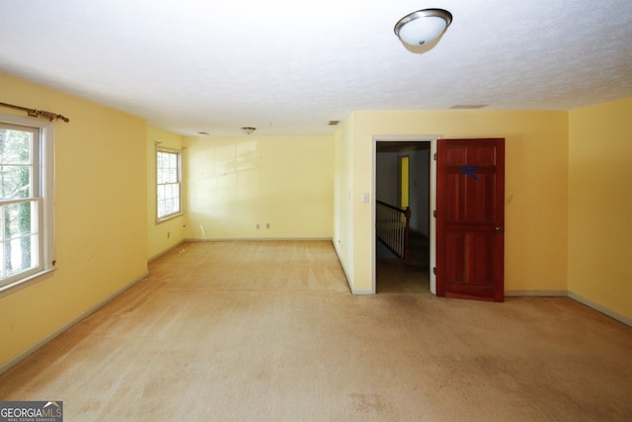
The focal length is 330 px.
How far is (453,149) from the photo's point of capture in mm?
4008

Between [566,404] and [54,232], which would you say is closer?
[566,404]

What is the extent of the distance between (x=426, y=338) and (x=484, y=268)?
148 cm

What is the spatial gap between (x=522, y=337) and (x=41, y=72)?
4757mm

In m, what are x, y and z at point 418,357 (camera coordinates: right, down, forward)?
(0.86, 1.23, 2.76)

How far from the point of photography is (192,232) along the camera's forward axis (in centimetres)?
760

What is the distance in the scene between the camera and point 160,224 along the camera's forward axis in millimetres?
6297

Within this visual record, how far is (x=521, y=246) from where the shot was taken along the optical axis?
4.21 meters

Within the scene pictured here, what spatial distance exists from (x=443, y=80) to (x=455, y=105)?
109 centimetres

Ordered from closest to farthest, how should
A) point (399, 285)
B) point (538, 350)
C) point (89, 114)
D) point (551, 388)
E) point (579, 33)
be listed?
point (579, 33) → point (551, 388) → point (538, 350) → point (89, 114) → point (399, 285)

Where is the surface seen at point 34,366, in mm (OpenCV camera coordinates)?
(-2243, 1234, 2605)

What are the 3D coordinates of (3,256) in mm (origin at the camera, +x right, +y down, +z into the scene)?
(-2526, 367, 2646)

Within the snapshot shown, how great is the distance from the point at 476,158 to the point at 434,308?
1.86 metres

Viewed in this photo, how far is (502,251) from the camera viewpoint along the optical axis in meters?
3.98

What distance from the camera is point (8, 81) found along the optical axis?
2.62 metres

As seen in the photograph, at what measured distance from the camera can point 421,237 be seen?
8.09 meters

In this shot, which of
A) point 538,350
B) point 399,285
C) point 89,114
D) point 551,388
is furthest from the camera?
point 399,285

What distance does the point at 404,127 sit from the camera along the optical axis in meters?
4.16

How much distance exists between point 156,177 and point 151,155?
41cm

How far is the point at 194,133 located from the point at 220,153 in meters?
0.85

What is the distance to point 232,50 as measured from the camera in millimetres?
2197

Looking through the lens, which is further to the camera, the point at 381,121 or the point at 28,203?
the point at 381,121

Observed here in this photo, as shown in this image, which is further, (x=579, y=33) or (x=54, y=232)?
(x=54, y=232)
